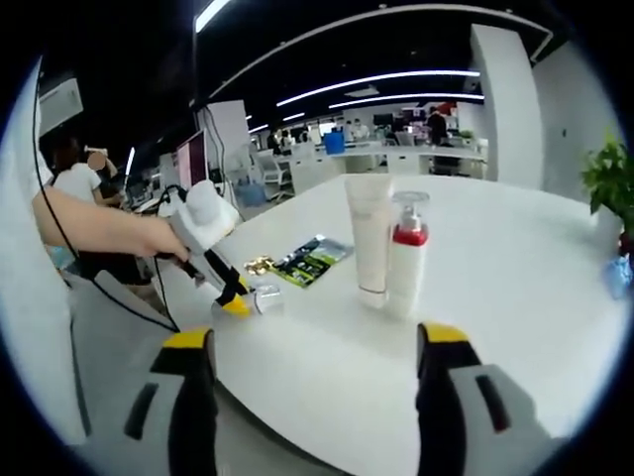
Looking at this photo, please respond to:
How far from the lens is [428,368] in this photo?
64 mm

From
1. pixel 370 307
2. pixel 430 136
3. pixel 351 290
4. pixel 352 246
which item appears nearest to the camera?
pixel 370 307

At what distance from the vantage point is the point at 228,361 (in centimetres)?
22.9

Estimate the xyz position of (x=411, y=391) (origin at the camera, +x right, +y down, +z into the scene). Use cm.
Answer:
(10.1, 16.3, 15.6)

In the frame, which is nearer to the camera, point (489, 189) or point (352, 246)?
point (352, 246)

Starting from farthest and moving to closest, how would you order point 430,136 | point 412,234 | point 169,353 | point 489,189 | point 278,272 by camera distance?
point 430,136 → point 489,189 → point 278,272 → point 412,234 → point 169,353

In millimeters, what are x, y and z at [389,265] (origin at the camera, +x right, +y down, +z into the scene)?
(89, 34, 235)

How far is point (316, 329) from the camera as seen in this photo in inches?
10.48

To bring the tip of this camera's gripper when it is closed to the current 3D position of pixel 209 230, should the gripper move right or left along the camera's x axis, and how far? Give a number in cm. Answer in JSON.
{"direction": "left", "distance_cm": 13.7}

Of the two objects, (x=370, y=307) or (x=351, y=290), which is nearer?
(x=370, y=307)

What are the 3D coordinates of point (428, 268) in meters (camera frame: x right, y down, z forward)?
(0.203, 0.057, 0.332)

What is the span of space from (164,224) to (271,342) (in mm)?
210

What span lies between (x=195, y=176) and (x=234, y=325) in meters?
0.622

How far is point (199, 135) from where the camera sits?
588 millimetres

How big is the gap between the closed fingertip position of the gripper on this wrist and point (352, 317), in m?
0.164

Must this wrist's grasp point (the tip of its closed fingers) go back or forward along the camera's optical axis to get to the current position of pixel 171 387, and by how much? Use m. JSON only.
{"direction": "back", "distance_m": 0.080}

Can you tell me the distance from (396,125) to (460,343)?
5181 millimetres

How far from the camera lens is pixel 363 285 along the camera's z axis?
0.279 m

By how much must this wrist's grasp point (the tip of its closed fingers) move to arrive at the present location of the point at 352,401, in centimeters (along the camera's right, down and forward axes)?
(2.7, 11.6, 3.6)

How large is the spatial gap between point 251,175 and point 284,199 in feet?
2.863

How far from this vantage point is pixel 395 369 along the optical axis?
187mm

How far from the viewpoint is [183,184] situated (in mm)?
763

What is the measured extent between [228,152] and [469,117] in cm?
591.6

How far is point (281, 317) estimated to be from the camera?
11.73 inches

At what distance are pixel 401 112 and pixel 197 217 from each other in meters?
5.222

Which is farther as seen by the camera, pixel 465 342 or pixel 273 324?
pixel 273 324

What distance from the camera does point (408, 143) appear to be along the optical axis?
305.4 cm
